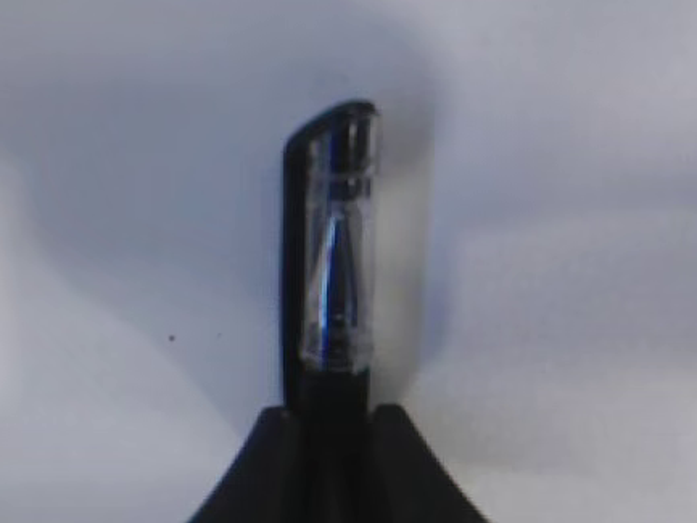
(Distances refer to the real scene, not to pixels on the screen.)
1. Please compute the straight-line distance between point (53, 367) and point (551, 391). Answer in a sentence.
Between point (53, 367) and point (551, 391), the distance is 7.9 centimeters.
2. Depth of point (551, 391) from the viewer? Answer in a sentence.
Seen from the camera, point (551, 391) lies at a depth of 11.6 centimeters.
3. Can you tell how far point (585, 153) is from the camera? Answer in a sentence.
The distance between the lens and point (585, 153) is 10.3 centimeters.
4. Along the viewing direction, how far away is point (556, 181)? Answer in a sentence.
From where the picture was taken, point (556, 181) is about 10.5 centimeters away.
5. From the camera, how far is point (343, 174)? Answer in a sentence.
From the lens, point (343, 174) is about 10.4 centimeters away.
